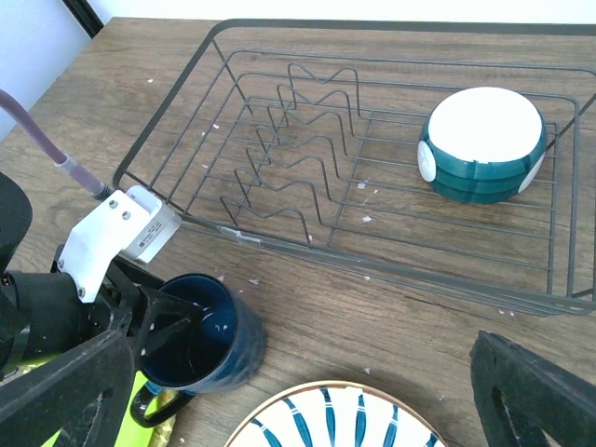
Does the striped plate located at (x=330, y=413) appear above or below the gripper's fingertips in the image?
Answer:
below
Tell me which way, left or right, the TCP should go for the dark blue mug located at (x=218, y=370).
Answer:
left
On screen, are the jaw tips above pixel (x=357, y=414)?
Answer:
yes
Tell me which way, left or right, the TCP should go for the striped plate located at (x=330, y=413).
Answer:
right
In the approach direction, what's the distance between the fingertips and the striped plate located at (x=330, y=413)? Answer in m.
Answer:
about 0.122 m
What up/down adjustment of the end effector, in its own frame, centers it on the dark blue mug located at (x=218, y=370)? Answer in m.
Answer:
down: 0.138 m
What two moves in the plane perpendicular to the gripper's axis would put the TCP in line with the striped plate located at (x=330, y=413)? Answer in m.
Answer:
right: 0.023 m and down: 0.184 m
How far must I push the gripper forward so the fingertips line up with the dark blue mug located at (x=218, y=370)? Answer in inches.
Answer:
about 4.8 in
